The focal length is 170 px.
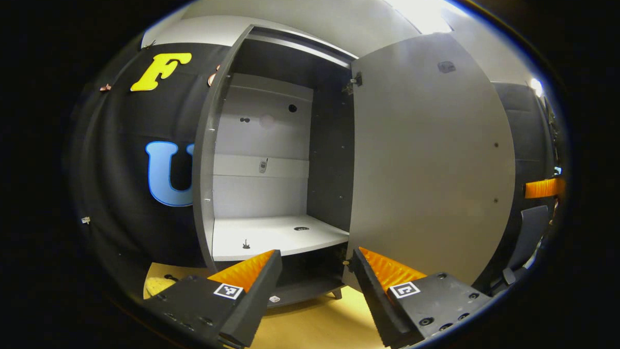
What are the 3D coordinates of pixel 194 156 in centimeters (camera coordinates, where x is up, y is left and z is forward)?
(3.1, 18.2, 21.1)

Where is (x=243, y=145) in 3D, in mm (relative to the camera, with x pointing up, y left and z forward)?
(114, 233, 535)

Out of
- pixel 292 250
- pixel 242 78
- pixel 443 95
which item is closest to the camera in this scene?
pixel 443 95

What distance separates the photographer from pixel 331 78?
0.52 meters

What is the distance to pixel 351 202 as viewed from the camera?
0.42 meters

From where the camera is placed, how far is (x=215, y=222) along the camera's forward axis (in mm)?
451

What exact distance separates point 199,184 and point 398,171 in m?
0.36

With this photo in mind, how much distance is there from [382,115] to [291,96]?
1.402 feet

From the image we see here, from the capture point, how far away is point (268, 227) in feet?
1.53

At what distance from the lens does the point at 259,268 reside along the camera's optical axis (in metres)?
0.11

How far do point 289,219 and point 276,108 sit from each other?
1.556 ft

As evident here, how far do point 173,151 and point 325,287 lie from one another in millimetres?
801

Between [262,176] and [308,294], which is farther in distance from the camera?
[262,176]

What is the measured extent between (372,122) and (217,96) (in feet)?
1.15

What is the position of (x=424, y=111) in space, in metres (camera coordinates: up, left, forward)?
(0.135, -0.216, 0.235)

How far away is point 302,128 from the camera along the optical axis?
2.101 ft

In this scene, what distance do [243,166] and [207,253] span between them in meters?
0.37

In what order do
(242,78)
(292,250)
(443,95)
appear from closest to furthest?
(443,95) → (292,250) → (242,78)

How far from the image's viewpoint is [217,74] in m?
0.22

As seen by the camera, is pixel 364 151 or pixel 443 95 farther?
pixel 364 151

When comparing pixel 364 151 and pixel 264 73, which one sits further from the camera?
pixel 264 73

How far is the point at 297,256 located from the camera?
605 mm

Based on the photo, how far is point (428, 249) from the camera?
0.22 metres
